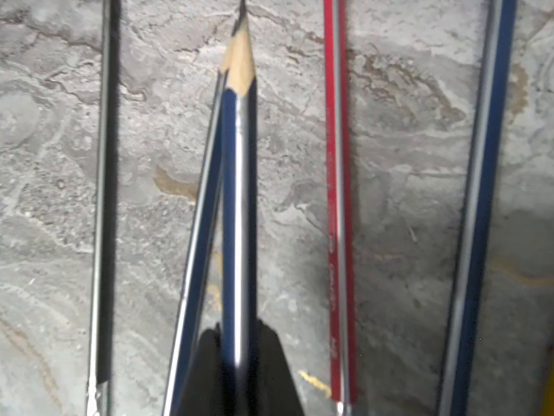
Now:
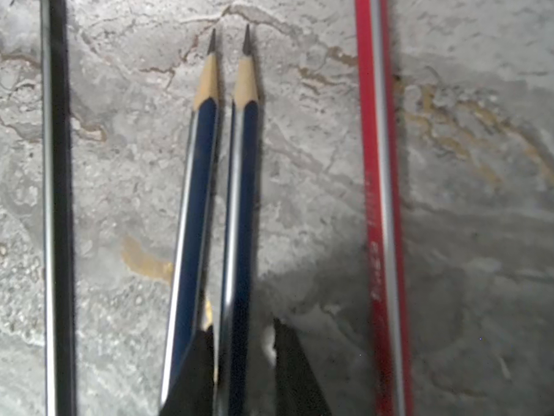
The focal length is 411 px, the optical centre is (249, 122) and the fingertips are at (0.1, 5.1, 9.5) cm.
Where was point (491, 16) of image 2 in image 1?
[411, 10]
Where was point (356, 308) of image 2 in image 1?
[318, 204]
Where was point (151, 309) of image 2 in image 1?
[174, 217]
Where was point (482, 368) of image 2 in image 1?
[399, 236]
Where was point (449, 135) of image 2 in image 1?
[382, 86]
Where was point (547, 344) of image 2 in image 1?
[439, 216]
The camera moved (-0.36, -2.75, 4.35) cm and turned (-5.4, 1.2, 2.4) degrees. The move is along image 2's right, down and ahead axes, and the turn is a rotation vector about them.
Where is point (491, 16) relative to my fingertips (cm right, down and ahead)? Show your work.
Same point in image 1: (411, 10)
Lens distortion: small
With the camera's turn undone = (411, 10) rotated by (5.4, -1.2, -2.4) degrees = (400, -39)
Shift in x = 400 - 491 = -91 px
Pixels from centre = 400 - 249 = 151 px
Depth = (focal length * move right - pixels from centre * move ahead) / shift = (411 * (-0.36) - 151 * 4.35) / (-91) = (-147.96 - 656.85) / (-91) = -804.81 / (-91) = 8.8 cm
Right of the camera: about 5.2 cm
Down from the camera: about -2.1 cm
Offset = (right, down, depth) - fingertips = (5.2, -2.1, 8.8) - (0.1, 5.1, 9.5) = (5.1, -7.2, -0.7) cm
Would the fingertips close on that exact spot? no
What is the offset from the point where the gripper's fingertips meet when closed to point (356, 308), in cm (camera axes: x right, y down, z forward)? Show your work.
Same point in image 1: (318, 204)
Lens distortion: small
With the camera's turn undone = (318, 204) rotated by (5.4, -1.2, -2.4) degrees = (311, 161)
Shift in y = 161 - 308 = -147 px
Pixels from centre = 161 - 122 = 39 px
Depth = (focal length * move down - pixels from centre * move ahead) / shift = (411 * (-2.75) - 39 * 4.35) / (-147) = (-1130.25 - 169.65) / (-147) = -1299.9 / (-147) = 8.8 cm
Right of the camera: about 2.3 cm
Down from the camera: about 3.7 cm
Offset = (right, down, depth) - fingertips = (2.3, 3.7, 8.8) - (0.1, 5.1, 9.5) = (2.2, -1.4, -0.7) cm
Would the fingertips close on that exact spot? maybe
